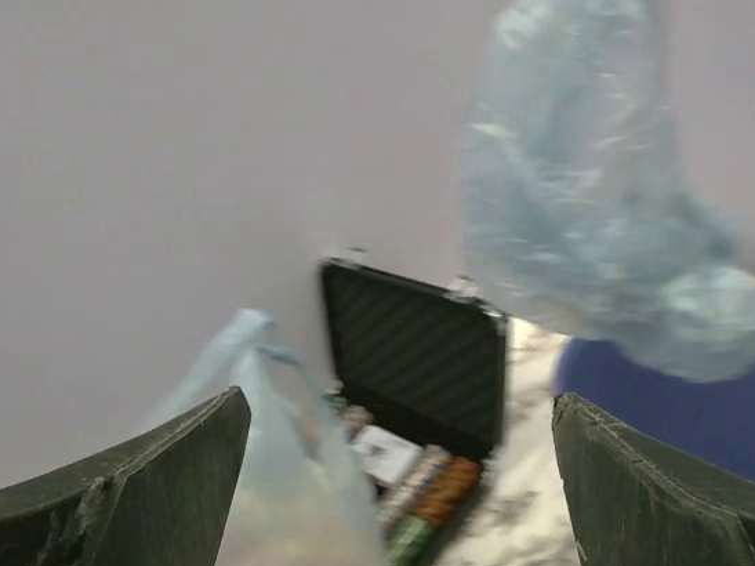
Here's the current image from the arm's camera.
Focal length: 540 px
Estimate the distance between the camera and the trash bag seen at 592,242. Report lengths in m. Return JSON.

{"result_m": 0.289}

Whether the trash bag seen at 592,242 is to the gripper's right. Return JSON.

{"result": true}

